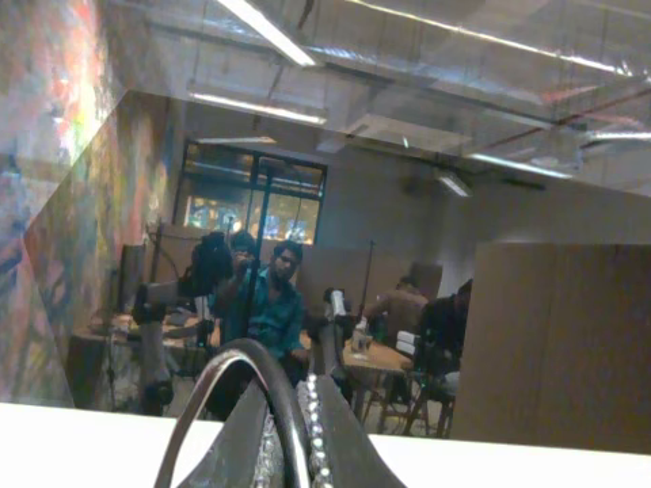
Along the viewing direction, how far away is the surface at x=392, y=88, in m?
~2.63 meters.
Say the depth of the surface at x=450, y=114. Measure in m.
~2.79 meters.
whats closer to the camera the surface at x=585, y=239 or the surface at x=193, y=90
The surface at x=585, y=239.
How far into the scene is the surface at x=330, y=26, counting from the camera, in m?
~2.28 meters.
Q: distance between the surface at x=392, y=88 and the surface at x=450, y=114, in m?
~0.43 meters.
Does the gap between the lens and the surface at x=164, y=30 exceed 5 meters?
No.
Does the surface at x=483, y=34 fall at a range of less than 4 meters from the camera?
Yes.
